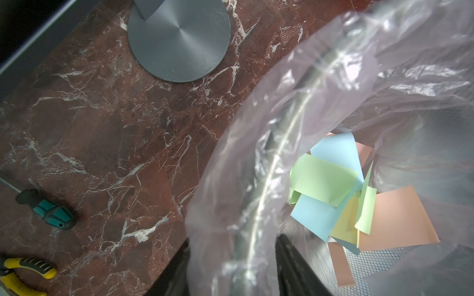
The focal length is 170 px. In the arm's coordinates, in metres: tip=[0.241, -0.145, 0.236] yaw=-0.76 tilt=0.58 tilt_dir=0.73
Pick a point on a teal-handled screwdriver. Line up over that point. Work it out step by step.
Teal-handled screwdriver: at (48, 212)
Spot straight below the gripper: (230, 188)
Error right in the image ≈ -0.306 m
Error up in the image ≈ -0.031 m
Image right, in the arm's axes = (cos(yaw), sin(yaw)) = (cos(-0.76), sin(-0.76)) = (0.725, -0.689)
Image up, in the arm's axes = (-sin(yaw), cos(yaw)) = (0.689, 0.725)
Move = error right × image right + error up × image up = -0.306 × (0.725, -0.689) + (-0.031) × (0.689, 0.725) = (-0.243, 0.188) m
Target = tip + move = (0.241, -0.145) + (-0.243, 0.188) = (-0.002, 0.043) m
Distance to move = √((-0.243)² + 0.188²) = 0.307 m
Lined up before the move (within 0.02 m)? 0.307 ≥ 0.02, so no
